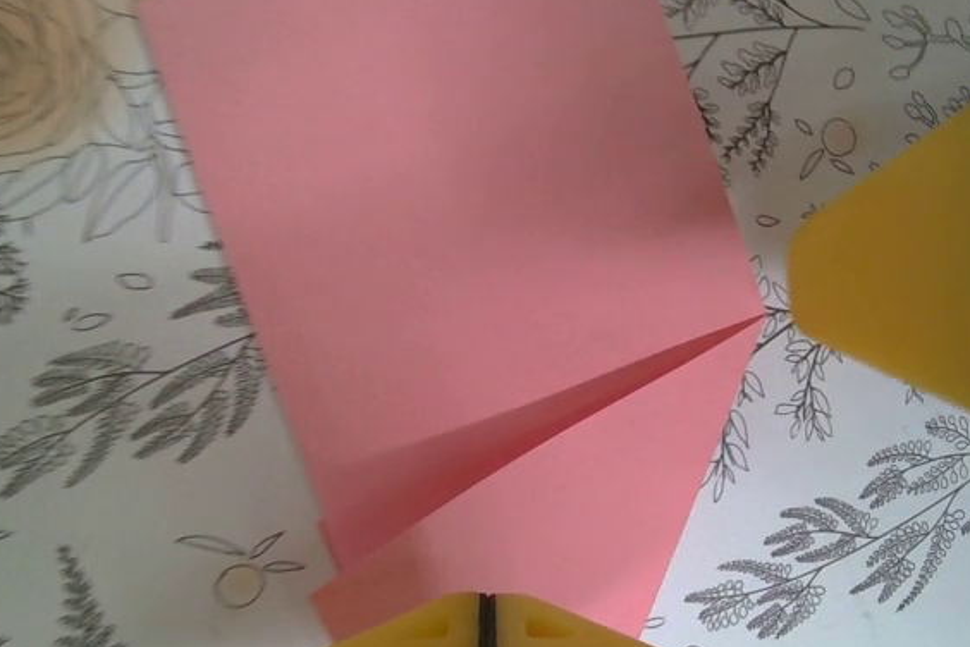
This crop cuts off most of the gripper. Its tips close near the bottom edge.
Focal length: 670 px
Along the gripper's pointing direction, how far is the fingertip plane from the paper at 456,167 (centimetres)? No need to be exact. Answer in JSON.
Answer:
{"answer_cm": 7}
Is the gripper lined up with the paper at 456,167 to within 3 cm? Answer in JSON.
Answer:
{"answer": false}
